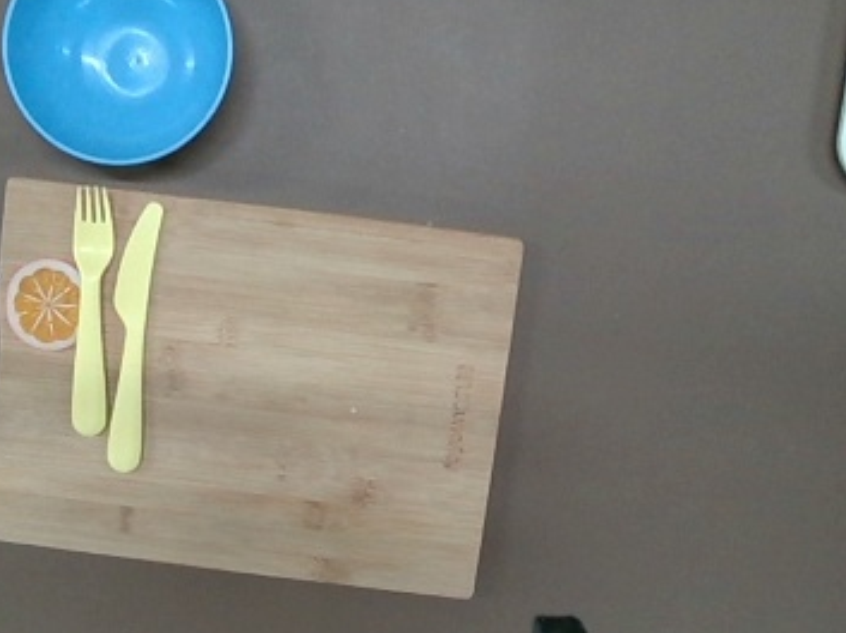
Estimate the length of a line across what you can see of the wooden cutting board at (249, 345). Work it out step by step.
True span ≈ 23.6 cm
Edges: (222, 567), (266, 207)
Span in pixels = √((266 − 222)² + (567 − 207)²) = 363 px
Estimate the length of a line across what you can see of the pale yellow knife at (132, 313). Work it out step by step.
True span ≈ 16.8 cm
Edges: (119, 471), (141, 211)
Span in pixels = √((141 − 119)² + (471 − 211)²) = 261 px
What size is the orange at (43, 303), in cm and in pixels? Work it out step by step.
True span ≈ 5.7 cm
Edges: (43, 260), (43, 348)
Span in pixels = 348 − 260 = 88 px
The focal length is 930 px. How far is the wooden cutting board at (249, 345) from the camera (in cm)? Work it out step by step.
Distance from the camera = focal length × true span / span in pixels = 930 × 23.6 / 363 = 60.5 cm
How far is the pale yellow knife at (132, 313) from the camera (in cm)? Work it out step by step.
Distance from the camera = focal length × true span / span in pixels = 930 × 16.8 / 261 = 59.9 cm
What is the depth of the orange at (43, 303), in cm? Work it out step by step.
Distance from the camera = focal length × true span / span in pixels = 930 × 5.7 / 88 = 60.2 cm
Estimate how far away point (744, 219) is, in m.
0.594
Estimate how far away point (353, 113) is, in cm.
59.1
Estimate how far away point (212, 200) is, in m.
0.581
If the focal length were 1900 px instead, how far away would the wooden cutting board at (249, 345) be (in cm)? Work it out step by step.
Distance from the camera = focal length × true span / span in pixels = 1900 × 23.6 / 363 = 123.5 cm
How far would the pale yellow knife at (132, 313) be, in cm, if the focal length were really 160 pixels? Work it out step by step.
Distance from the camera = focal length × true span / span in pixels = 160 × 16.8 / 261 = 10.3 cm
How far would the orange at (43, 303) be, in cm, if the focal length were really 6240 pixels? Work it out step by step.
Distance from the camera = focal length × true span / span in pixels = 6240 × 5.7 / 88 = 404.2 cm
